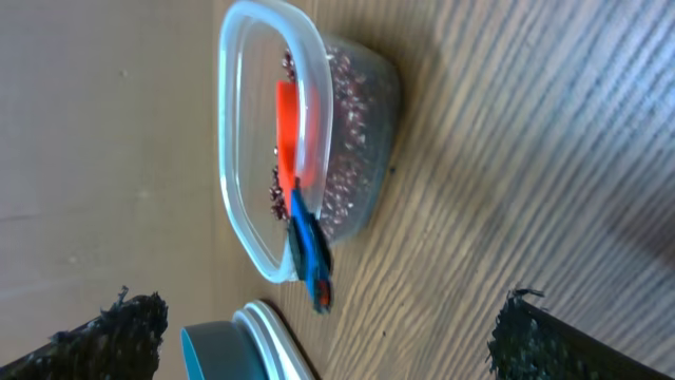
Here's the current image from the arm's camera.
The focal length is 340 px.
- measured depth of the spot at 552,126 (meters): 0.135
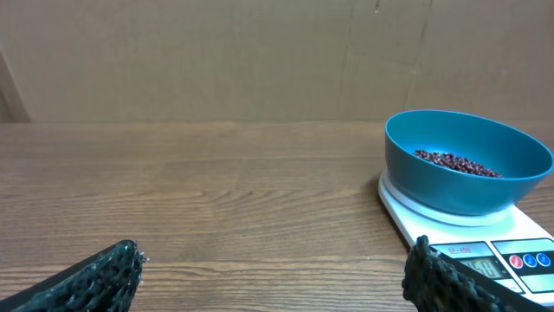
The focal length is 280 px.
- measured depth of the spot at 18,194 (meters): 0.388
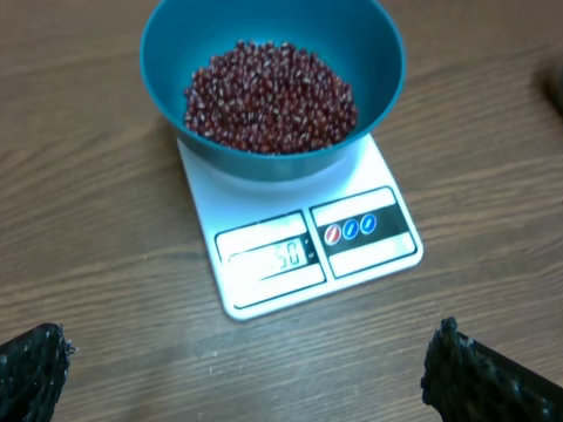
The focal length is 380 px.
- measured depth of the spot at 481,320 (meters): 0.286
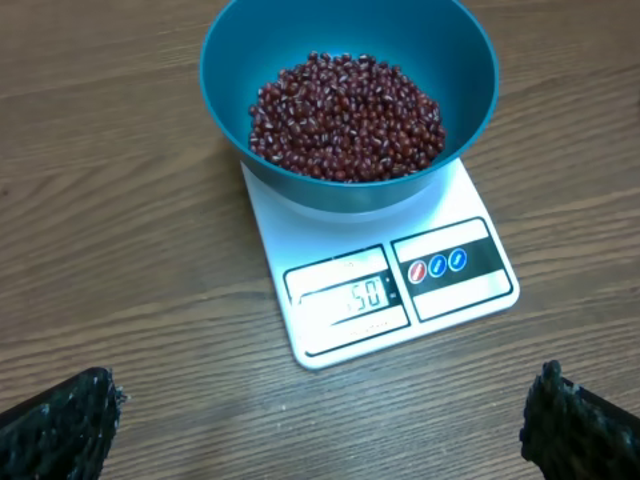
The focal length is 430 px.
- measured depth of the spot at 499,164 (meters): 0.338
